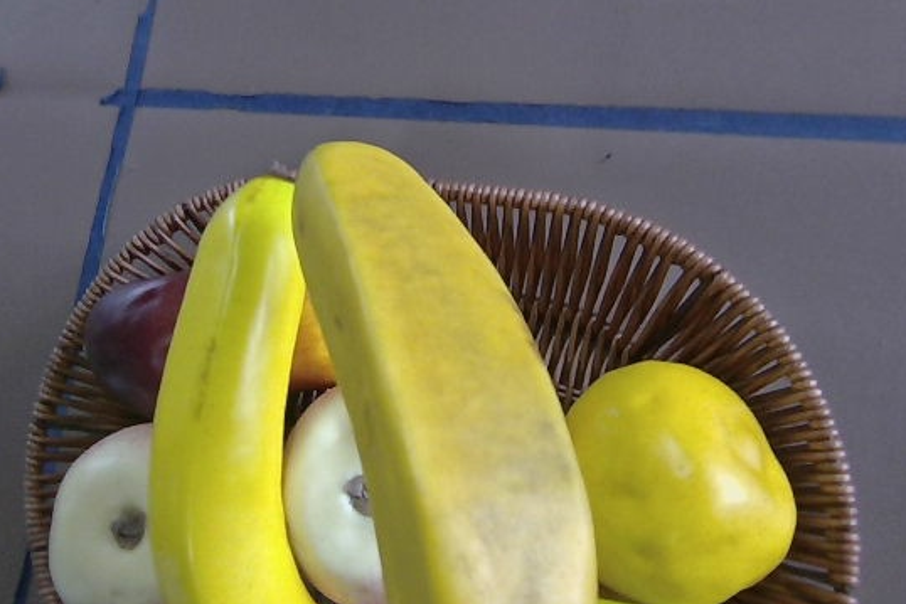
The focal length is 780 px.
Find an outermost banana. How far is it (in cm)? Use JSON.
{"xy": [462, 438], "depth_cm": 12.6}
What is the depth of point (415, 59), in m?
0.359
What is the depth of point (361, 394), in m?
0.138
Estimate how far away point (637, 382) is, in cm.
24.5
